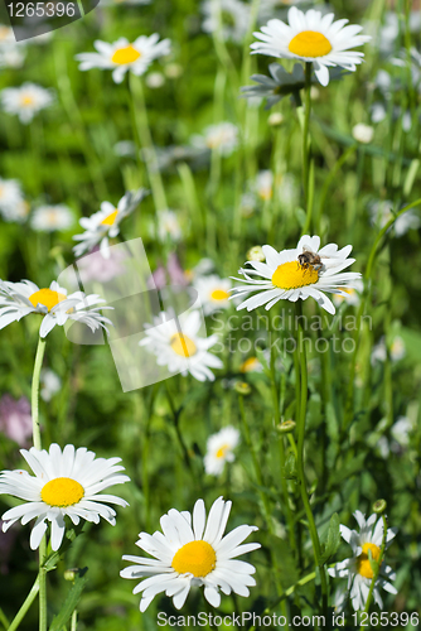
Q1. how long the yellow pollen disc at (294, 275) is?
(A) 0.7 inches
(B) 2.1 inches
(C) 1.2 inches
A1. (A)

